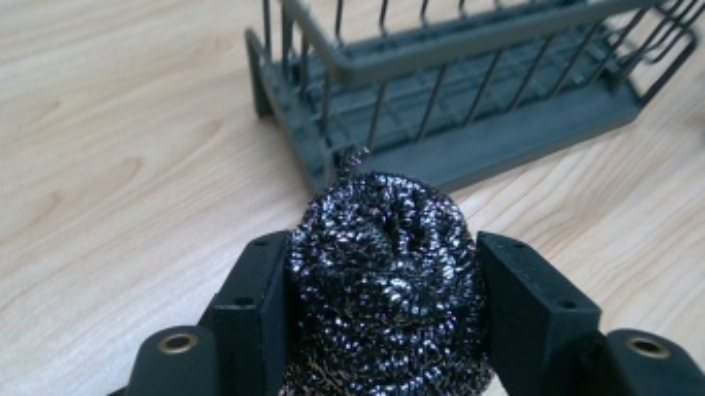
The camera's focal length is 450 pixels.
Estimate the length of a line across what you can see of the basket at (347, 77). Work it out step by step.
Physical size: about 24.5 cm
Edge pixels: (254, 91), (658, 91)
Size in pixels = 658 - 254 = 404 px
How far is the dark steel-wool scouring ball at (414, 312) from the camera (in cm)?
9.1
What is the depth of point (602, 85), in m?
0.277
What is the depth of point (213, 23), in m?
0.301
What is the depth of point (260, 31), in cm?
30.1
